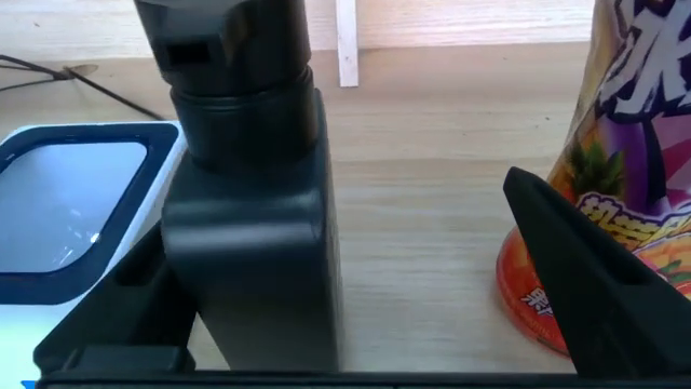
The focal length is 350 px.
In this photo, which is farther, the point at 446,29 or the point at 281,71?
the point at 446,29

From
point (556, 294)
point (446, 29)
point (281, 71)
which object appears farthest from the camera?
point (446, 29)

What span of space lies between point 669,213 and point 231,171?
0.363 ft

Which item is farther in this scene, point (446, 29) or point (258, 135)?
point (446, 29)

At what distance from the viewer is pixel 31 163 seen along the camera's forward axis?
161mm

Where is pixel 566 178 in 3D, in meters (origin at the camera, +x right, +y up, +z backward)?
(0.073, 0.006, -0.117)

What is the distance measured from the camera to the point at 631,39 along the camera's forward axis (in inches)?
3.38

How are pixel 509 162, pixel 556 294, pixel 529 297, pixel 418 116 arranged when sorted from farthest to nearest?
pixel 418 116 > pixel 509 162 > pixel 529 297 > pixel 556 294

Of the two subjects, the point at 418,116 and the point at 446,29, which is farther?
the point at 446,29

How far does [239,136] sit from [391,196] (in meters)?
0.166

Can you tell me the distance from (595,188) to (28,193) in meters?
0.214

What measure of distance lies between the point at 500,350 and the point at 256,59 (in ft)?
0.504

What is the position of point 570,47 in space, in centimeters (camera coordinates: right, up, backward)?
(23.0, 15.1, -36.1)

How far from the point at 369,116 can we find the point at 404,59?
0.370ft

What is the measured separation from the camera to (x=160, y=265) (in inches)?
3.24

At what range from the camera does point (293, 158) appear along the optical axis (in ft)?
0.260

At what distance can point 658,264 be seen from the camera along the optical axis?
0.343ft

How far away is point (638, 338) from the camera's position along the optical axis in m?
0.067

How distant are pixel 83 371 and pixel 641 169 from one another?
0.423 ft

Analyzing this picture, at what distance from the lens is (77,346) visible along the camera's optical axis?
63mm

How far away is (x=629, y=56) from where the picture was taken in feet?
0.287

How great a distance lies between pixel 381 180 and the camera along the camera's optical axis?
241 millimetres

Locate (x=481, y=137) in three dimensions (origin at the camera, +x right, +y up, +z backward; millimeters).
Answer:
(102, 43, -266)
